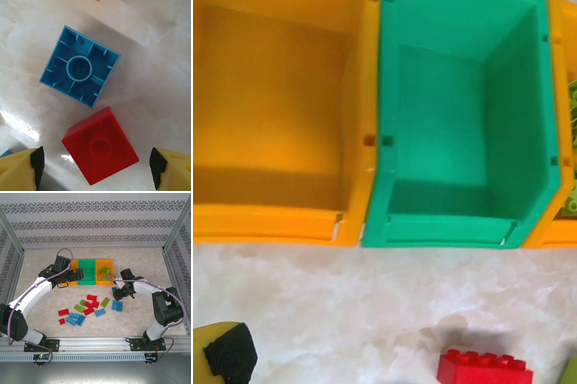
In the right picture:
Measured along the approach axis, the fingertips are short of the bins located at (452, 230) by 0.153 m.
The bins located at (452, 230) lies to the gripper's right.
